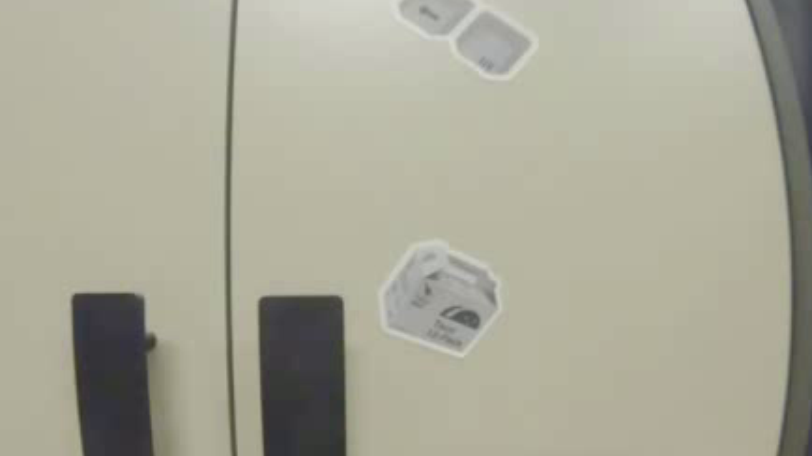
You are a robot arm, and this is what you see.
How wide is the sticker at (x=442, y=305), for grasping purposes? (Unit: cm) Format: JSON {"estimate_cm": 4.7}
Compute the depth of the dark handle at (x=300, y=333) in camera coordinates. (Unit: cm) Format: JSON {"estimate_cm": 21.9}
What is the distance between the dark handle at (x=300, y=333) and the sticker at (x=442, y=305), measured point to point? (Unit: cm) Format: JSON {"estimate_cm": 6.2}
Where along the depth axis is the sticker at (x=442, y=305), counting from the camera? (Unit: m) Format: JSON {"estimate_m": 0.241}
